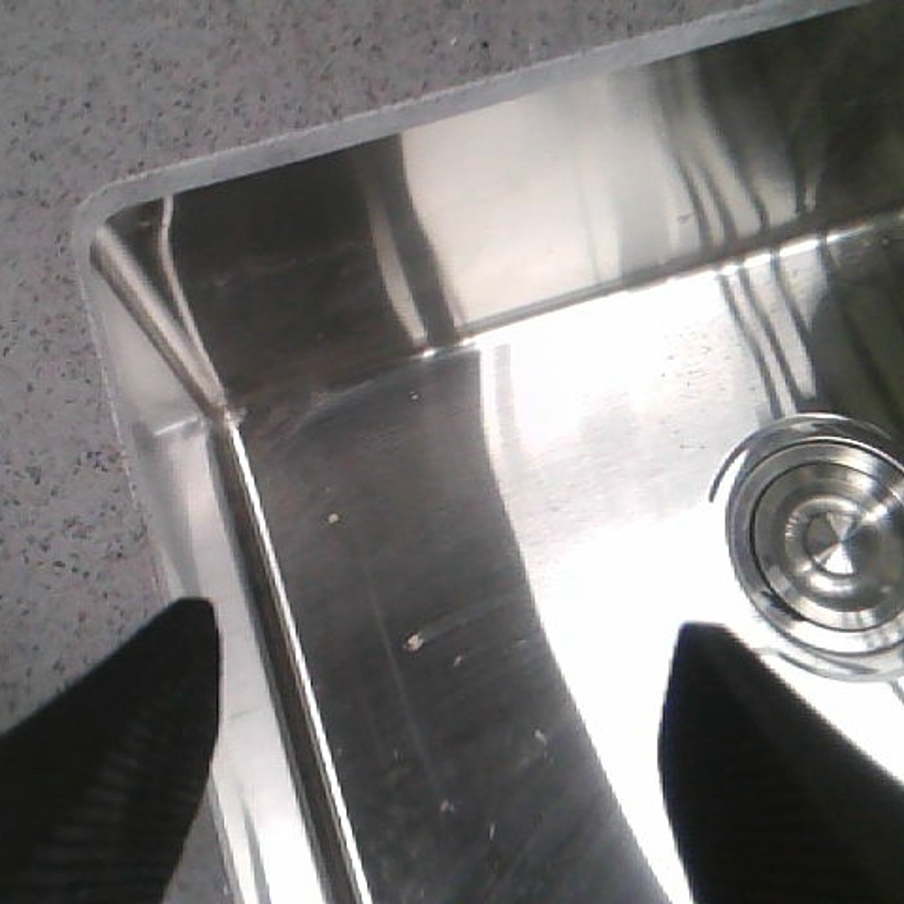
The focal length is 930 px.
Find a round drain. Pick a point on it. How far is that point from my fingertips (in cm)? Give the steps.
Where the fingertips would meet: at (399, 640), depth ≈ 12.0 cm
Round drain: at (839, 547), depth ≈ 46.0 cm
Ahead = object depth − fingertip depth = 46.0 − 12.0 = 34.0 cm
Right of the fingertips ≈ 21.7 cm
Down from the fingertips ≈ 3.8 cm
Distance = √(ahead² + right² + down²) = √(34.0² + 21.7² + 3.8²) = 40.5 cm
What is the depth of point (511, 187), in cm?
36.0
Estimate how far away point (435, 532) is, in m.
0.45
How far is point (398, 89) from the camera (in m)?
0.30
